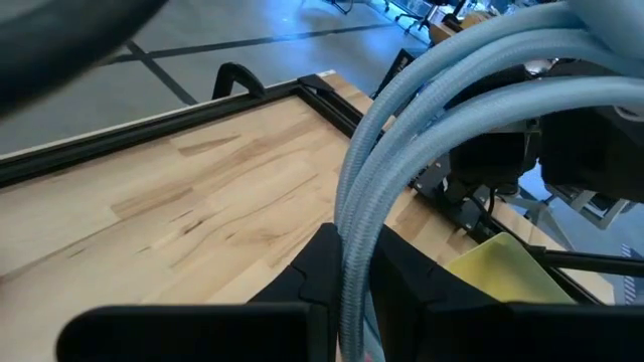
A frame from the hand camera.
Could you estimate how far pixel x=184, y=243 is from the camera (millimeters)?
379 mm from the camera.
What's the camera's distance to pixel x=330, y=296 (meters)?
Roughly 0.062 m from the viewpoint.
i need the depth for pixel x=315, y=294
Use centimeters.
Pixel x=315, y=294 sits about 6.1 cm away.
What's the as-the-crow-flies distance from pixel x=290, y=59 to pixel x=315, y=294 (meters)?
~3.013 m
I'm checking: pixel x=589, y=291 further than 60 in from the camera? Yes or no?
No.
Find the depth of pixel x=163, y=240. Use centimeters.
That's 37.1 cm.
